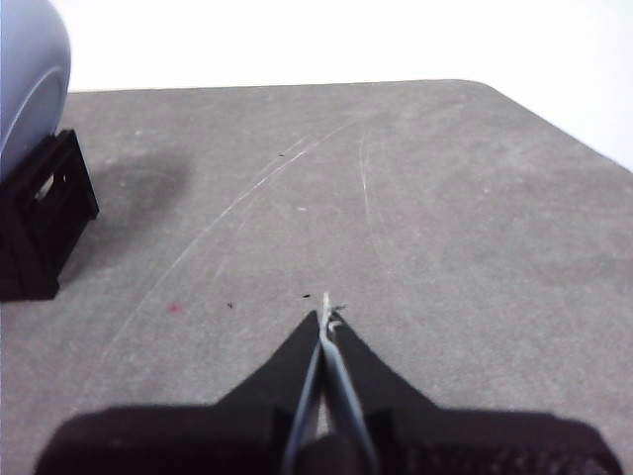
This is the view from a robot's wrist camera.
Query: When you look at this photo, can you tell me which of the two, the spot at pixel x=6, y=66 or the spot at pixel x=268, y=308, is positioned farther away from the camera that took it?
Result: The spot at pixel x=268, y=308
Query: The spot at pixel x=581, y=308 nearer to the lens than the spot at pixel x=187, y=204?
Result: Yes
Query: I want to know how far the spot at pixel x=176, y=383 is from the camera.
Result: About 24.8 centimetres
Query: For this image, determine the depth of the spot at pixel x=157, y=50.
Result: About 67.2 centimetres
